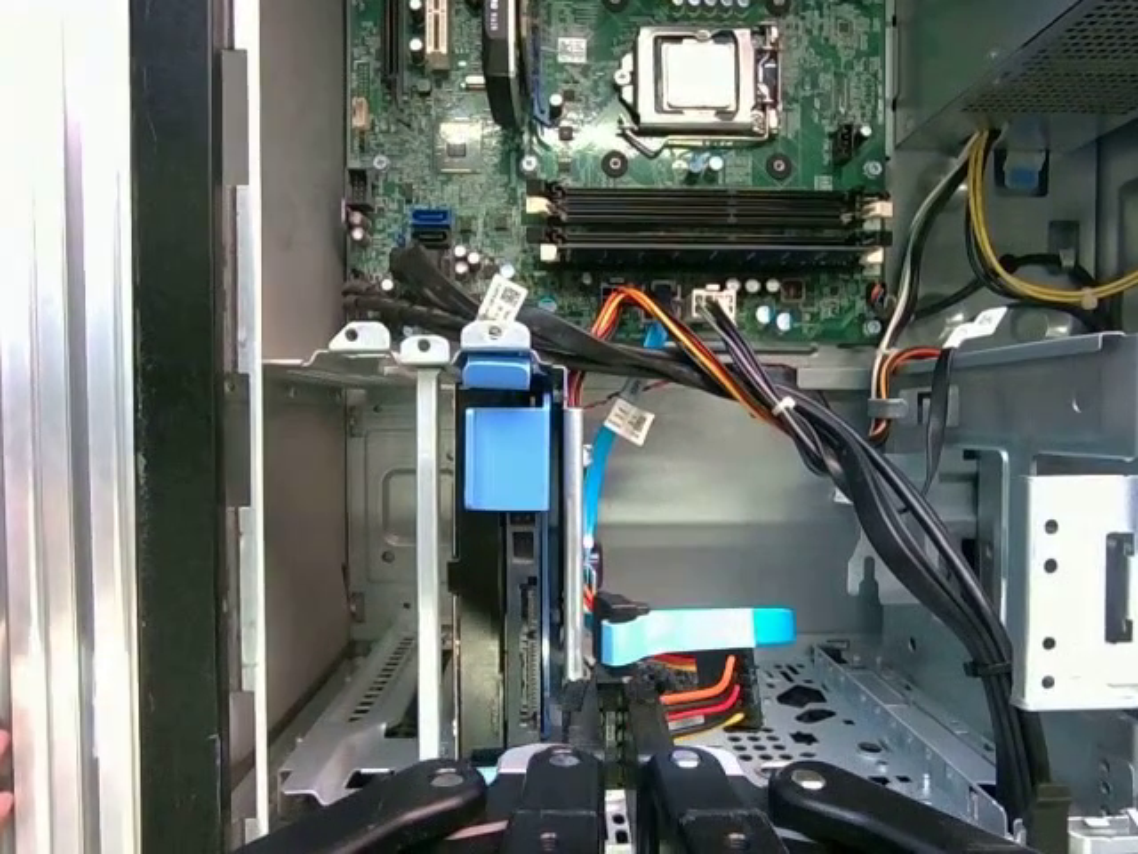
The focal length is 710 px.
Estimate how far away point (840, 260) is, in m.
0.307
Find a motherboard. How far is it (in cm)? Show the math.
Location: (681, 150)
Endpoints: (349, 172), (884, 172)
Size in the image = 884 - 349 = 535 px
Real size: about 24.1 cm
Distance = focal length * real size / size in the image = 710 * 24.1 / 535 = 32.0 cm
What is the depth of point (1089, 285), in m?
0.329
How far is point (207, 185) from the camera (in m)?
0.158
